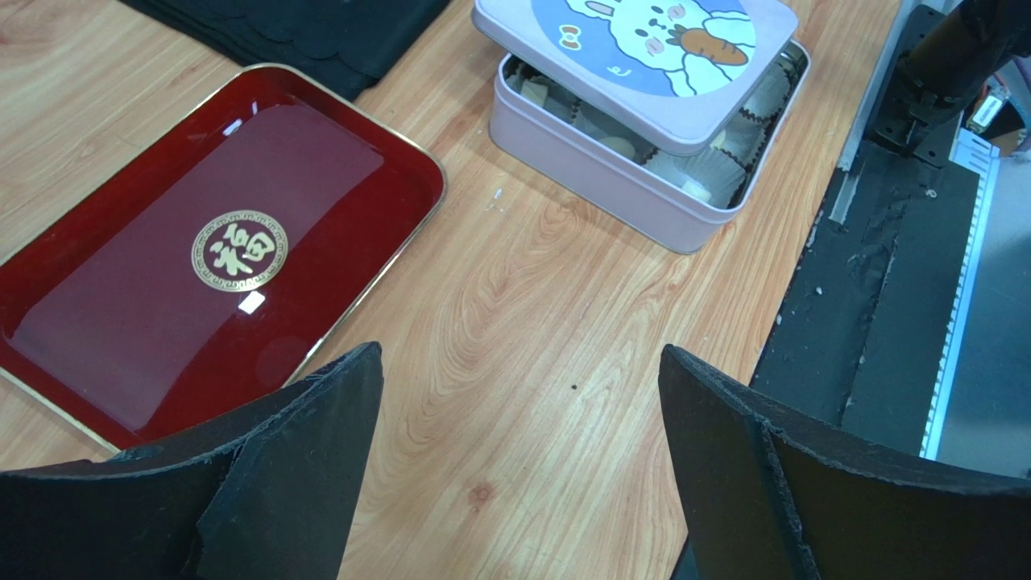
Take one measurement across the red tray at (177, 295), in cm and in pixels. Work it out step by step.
True size ≈ 24.1 cm
Edge pixels: (46, 403), (387, 128)
Size in the image = sqrt((387 - 46)^2 + (403 - 128)^2) = 438 px
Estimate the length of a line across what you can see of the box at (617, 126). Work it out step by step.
True size ≈ 21.0 cm
Edge pixels: (490, 126), (779, 126)
Size in the image = 779 - 490 = 289 px
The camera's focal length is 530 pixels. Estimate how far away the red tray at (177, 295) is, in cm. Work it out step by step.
Distance from the camera = focal length * true size / size in the image = 530 * 24.1 / 438 = 29.2 cm
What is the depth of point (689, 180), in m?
0.36
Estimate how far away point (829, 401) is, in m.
0.34
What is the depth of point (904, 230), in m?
0.41
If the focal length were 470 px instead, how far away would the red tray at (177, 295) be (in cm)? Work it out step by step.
Distance from the camera = focal length * true size / size in the image = 470 * 24.1 / 438 = 25.9 cm
